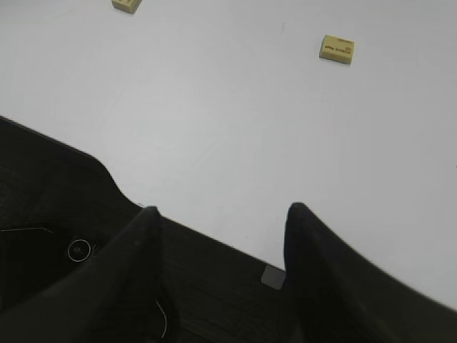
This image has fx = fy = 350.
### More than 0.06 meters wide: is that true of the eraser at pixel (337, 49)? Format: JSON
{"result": false}

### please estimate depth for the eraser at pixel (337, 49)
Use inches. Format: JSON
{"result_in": 14.2}

